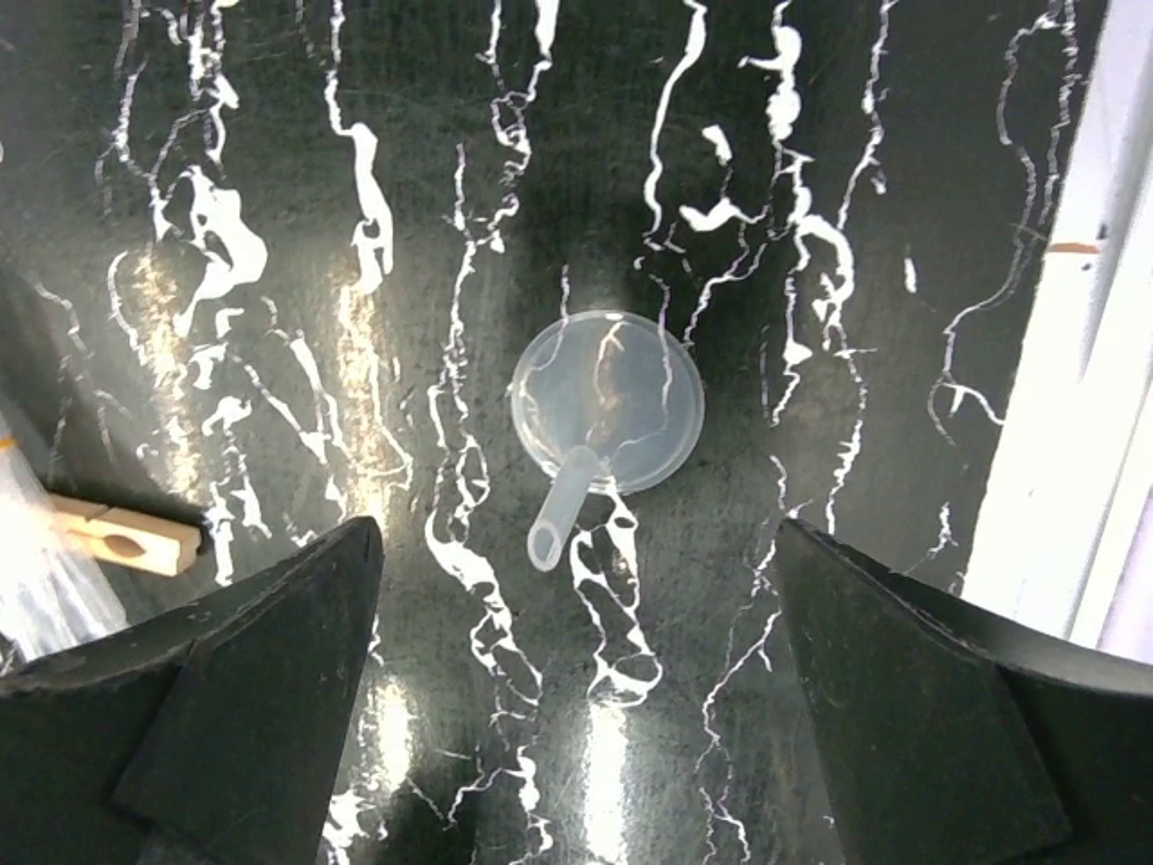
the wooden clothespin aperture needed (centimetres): 2
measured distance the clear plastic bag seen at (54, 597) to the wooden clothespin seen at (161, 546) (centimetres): 4
